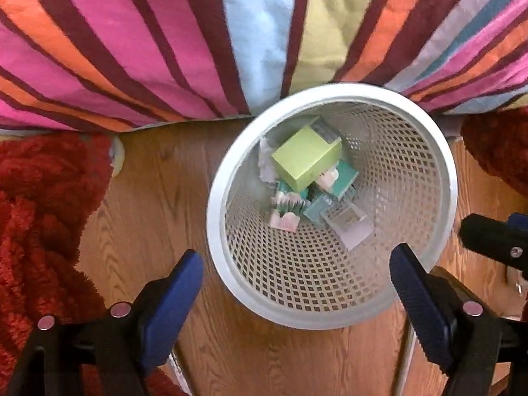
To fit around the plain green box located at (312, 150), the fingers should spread 6.2cm.
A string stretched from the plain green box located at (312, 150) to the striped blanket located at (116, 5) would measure 30.1cm.
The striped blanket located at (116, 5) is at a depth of 8.2cm.
